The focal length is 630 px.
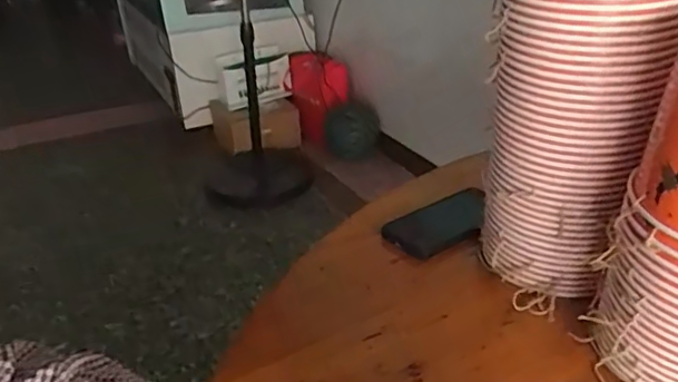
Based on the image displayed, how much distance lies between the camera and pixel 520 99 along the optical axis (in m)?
0.56

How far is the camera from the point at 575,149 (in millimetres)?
554

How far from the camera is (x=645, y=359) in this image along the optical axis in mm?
486

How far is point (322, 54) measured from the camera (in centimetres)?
281.6

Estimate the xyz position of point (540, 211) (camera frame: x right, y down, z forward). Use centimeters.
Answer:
(19.1, 1.9, 57.8)

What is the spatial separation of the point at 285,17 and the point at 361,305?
2296 mm

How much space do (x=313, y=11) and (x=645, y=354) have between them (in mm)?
2356

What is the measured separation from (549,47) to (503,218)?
0.561ft

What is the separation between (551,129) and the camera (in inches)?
22.01

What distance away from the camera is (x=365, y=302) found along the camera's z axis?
0.62m

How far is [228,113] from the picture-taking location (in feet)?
9.42

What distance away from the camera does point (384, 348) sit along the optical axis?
565 millimetres

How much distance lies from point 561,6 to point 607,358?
0.30 meters

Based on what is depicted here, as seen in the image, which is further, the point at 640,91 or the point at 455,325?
the point at 455,325

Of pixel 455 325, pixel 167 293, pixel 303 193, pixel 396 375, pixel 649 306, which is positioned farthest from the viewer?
pixel 303 193

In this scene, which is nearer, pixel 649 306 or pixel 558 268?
pixel 649 306

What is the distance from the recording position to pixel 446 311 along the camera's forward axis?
1.978 feet

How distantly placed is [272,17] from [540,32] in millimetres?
2307

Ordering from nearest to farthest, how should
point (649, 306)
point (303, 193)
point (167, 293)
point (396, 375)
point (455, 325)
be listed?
point (649, 306), point (396, 375), point (455, 325), point (167, 293), point (303, 193)

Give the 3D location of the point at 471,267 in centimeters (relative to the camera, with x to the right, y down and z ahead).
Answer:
(14.5, 8.4, 67.0)

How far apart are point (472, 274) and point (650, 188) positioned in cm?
24.7

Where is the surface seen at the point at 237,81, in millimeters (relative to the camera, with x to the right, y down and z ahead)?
(-440, -480, 2857)

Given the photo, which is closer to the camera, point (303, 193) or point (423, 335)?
point (423, 335)
